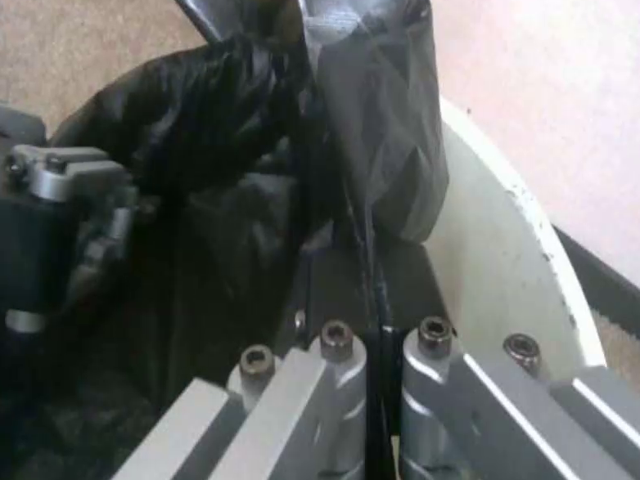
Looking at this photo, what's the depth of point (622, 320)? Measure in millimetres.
approx. 554 millimetres

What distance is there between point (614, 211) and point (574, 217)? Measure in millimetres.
approx. 43 millimetres

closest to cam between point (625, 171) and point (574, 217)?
point (625, 171)

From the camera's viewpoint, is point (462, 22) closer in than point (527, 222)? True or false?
false

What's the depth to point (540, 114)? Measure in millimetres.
approx. 442 millimetres

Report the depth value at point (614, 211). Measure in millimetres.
approx. 467 millimetres

